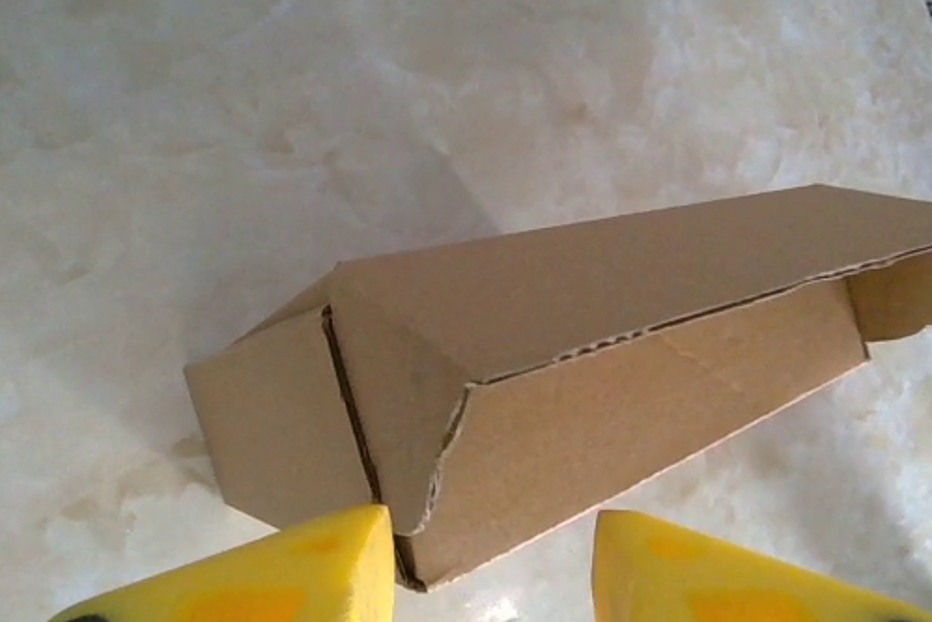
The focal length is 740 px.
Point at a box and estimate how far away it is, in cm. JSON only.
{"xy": [473, 353], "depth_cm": 10.1}
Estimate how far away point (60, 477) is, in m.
0.230
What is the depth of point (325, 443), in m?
0.142
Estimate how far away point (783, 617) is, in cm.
7.0
